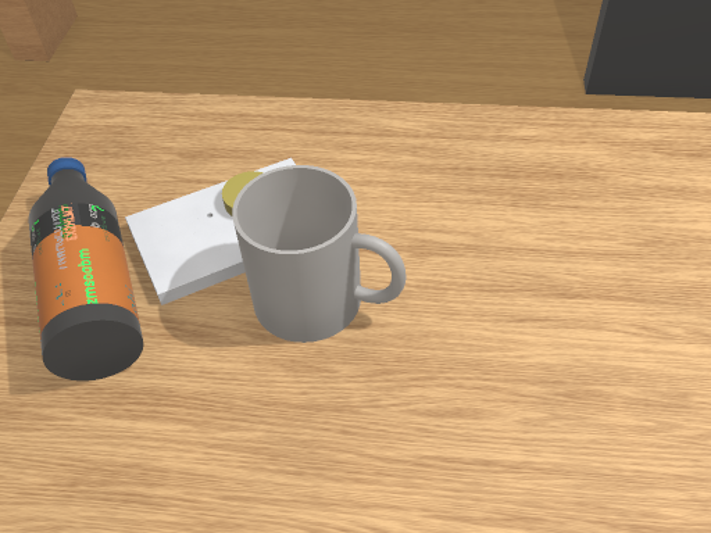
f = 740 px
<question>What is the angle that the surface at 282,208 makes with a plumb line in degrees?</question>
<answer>0</answer>
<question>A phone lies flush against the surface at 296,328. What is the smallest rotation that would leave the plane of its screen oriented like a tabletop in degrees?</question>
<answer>90</answer>
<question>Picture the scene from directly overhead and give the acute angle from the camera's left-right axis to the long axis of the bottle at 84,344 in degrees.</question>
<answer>70</answer>
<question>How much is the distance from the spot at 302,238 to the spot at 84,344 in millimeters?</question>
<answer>177</answer>
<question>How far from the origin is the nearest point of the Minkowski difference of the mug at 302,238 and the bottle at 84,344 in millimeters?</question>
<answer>80</answer>
